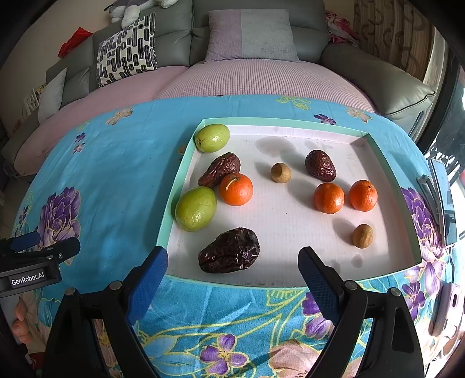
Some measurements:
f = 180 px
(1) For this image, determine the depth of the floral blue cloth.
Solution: About 9.2 in from the camera.
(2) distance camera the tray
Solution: That's 7.4 in.
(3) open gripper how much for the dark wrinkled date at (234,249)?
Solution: About 1.4 in, judging by the image.
